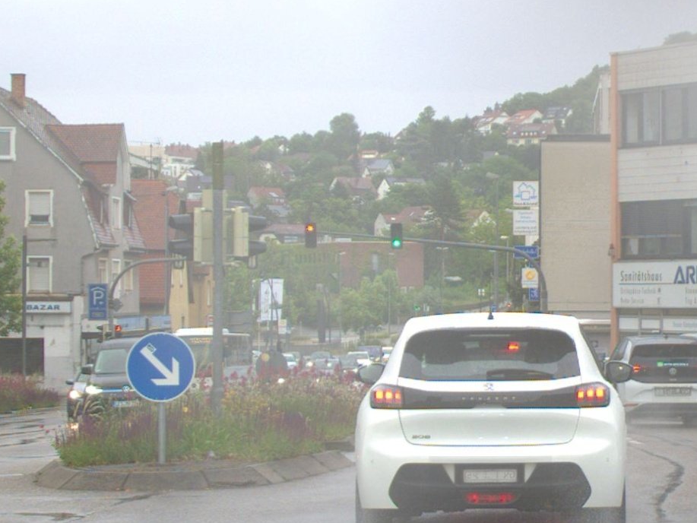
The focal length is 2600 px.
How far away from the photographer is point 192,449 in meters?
22.8

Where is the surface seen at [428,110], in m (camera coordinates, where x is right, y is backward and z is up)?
(0.69, -22.47, 1.29)

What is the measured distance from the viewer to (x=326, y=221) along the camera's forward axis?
22640 millimetres

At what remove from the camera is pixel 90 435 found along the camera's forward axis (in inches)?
966

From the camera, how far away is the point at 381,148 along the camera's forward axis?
74.3ft

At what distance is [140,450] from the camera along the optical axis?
2301 centimetres

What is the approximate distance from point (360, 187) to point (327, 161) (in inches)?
14.5

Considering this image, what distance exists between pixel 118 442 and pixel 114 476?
0.90 meters

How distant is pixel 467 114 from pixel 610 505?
25.6 ft

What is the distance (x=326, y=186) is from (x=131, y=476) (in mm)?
2987

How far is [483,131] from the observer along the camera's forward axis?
887 inches

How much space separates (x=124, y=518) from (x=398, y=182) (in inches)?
190

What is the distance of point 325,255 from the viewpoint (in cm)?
2254

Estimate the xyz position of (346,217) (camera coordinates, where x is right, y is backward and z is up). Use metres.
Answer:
(-0.01, -22.58, 0.38)

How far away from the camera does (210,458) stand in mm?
22790

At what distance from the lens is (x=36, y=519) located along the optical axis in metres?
19.0

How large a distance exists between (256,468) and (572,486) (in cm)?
763

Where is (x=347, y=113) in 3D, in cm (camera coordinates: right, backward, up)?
(-1, -2249, 126)
